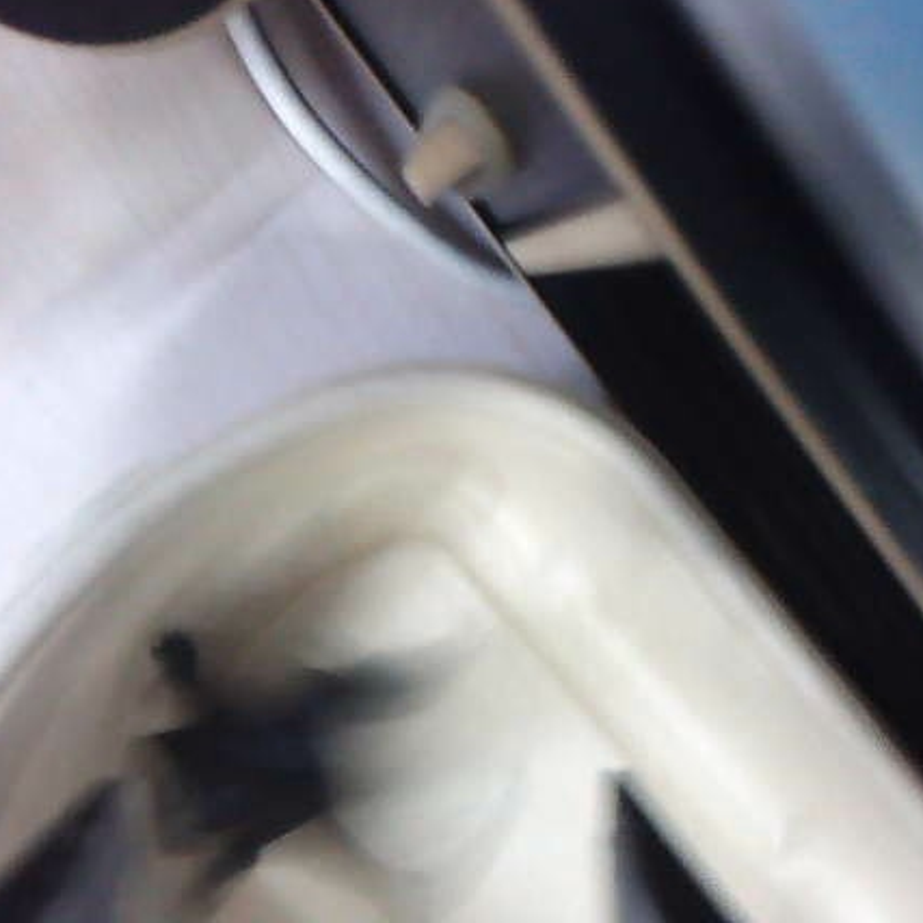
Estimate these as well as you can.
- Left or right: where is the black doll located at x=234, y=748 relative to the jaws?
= left
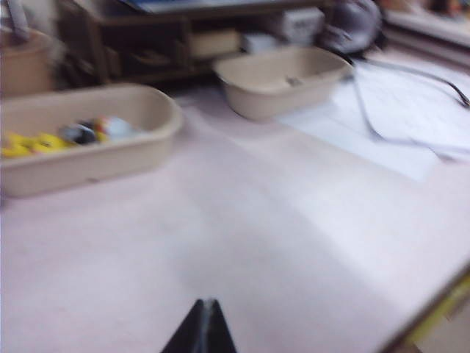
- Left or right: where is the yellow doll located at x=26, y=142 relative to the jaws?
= left
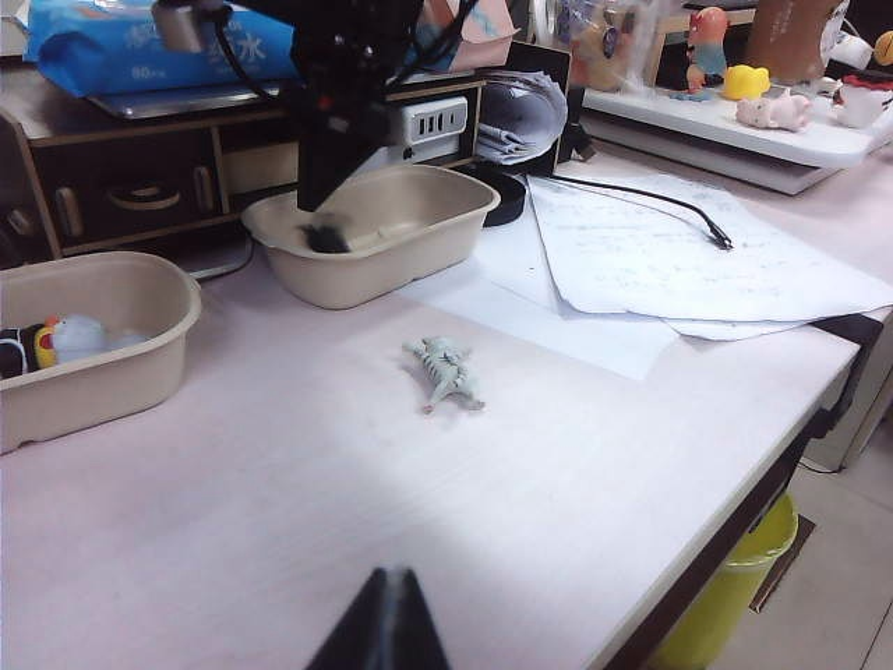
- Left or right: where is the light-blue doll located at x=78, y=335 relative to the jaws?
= left
